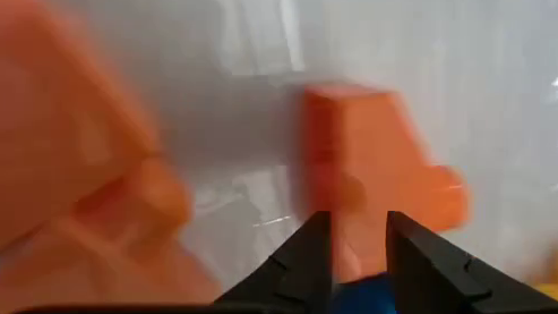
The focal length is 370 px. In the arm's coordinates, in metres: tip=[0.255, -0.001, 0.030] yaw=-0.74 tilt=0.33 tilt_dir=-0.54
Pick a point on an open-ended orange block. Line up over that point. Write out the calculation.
Open-ended orange block: pixel (371, 176)
Going straight down, the gripper lands at: (342, 216)
Offset right in the picture ≈ 0.010 m
Offset up in the picture ≈ 0.012 m
Picture right, in the arm's axes = (cos(yaw), sin(yaw)) = (cos(-0.74), sin(-0.74)) = (0.738, -0.674)
Picture up, in the arm's axes = (-sin(yaw), cos(yaw)) = (0.674, 0.738)
Move = offset right × picture right + offset up × picture up = 0.010 × (0.738, -0.674) + 0.012 × (0.674, 0.738) = (0.015, 0.002) m
New position = tip + move = (0.255, -0.001) + (0.015, 0.002) = (0.270, 0.001) m
Length of the move = √(0.015² + 0.002²) = 0.015 m
Lined up to begin with (within 0.02 m)? 0.015 < 0.02, so yes
